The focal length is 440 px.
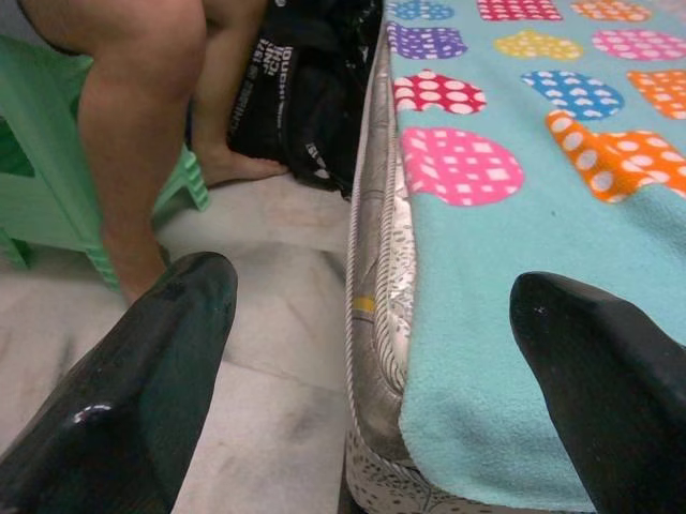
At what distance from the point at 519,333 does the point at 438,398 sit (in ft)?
0.52

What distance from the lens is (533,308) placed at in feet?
0.31

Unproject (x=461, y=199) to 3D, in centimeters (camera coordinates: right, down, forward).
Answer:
(9.8, -4.9, 36.8)

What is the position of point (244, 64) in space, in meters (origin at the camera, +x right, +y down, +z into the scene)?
(-0.203, -0.388, 0.868)

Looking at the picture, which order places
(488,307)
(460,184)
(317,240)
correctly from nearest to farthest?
(488,307) < (460,184) < (317,240)

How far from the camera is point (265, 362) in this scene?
0.74 m

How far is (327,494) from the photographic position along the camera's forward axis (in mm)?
594

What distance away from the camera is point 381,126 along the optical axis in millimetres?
504

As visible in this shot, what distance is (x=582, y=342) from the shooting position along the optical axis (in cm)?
7.5

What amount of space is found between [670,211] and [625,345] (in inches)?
13.28

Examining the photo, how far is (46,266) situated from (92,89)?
58.2 centimetres

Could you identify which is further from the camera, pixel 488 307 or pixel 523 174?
pixel 523 174

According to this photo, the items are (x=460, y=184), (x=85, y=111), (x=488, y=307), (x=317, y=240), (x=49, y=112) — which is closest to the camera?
(x=488, y=307)

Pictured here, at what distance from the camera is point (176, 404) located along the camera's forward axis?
69 mm

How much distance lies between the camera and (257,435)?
65.5 cm

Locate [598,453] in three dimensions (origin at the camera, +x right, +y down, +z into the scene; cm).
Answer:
(4.2, 3.3, 7.2)

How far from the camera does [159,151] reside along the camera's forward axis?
0.56m

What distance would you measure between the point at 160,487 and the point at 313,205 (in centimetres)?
97.5

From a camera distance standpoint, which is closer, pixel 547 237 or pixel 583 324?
pixel 583 324

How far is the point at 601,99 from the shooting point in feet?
1.68

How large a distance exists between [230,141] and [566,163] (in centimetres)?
86.7

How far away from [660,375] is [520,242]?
11.26 inches

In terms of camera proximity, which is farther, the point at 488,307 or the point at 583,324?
the point at 488,307
